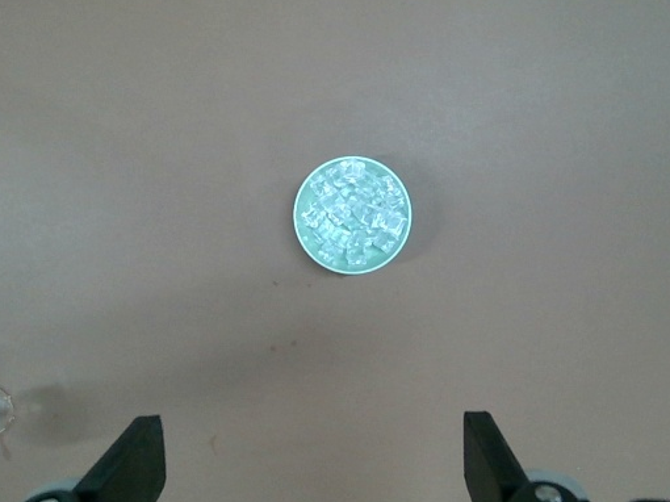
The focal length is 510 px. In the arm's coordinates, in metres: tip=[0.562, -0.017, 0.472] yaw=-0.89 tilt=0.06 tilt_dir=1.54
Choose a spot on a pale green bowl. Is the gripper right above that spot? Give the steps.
Pale green bowl: at (376, 258)
Spot straight below the gripper: (352, 260)
Error right in the image ≈ 0.028 m
Error up in the image ≈ 0.002 m
Image right, in the arm's axes = (cos(yaw), sin(yaw)) = (cos(-0.89), sin(-0.89)) = (0.629, -0.777)
Image up, in the arm's axes = (-sin(yaw), cos(yaw)) = (0.777, 0.629)
Move = error right × image right + error up × image up = 0.028 × (0.629, -0.777) + 0.002 × (0.777, 0.629) = (0.019, -0.020) m
Goal = tip + move = (0.562, -0.017) + (0.019, -0.020) = (0.581, -0.037) m
Distance to move = √(0.019² + (-0.020)²) = 0.028 m
Lined up (within 0.02 m)? 0.028 ≥ 0.02, so no
